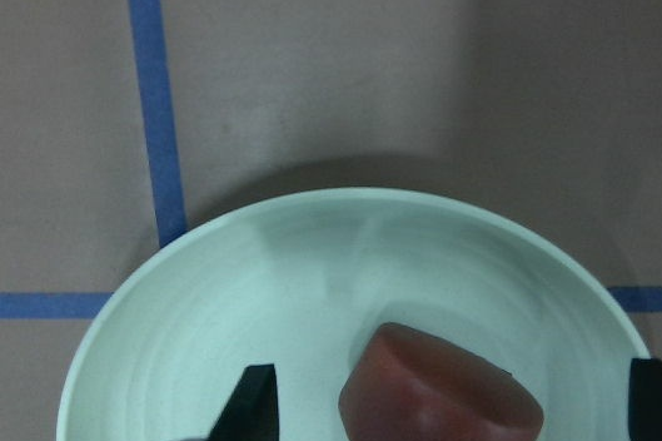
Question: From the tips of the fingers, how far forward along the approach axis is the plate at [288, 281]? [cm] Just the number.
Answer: 3.6

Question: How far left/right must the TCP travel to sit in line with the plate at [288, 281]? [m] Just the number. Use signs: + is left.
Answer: 0.051

